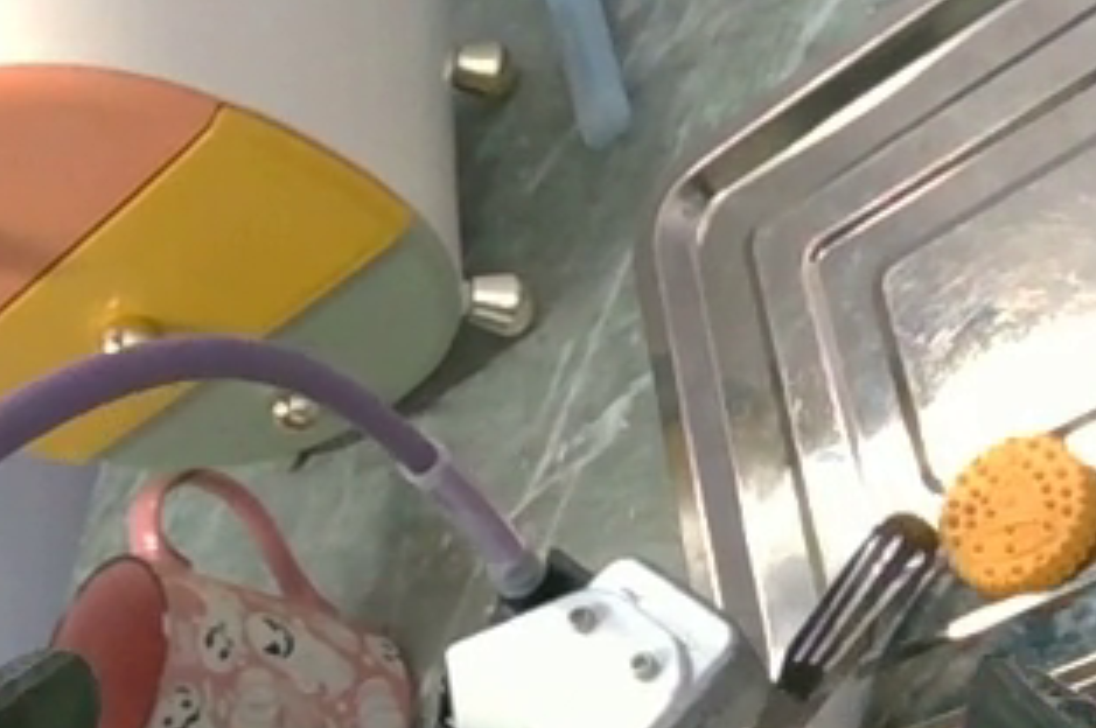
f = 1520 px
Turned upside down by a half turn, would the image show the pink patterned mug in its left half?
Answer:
No
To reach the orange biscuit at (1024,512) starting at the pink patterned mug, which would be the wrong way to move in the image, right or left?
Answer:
Left
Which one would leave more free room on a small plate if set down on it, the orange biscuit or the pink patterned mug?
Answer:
The orange biscuit
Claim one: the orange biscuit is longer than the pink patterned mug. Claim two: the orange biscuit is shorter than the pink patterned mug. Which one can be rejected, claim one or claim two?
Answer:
Claim one
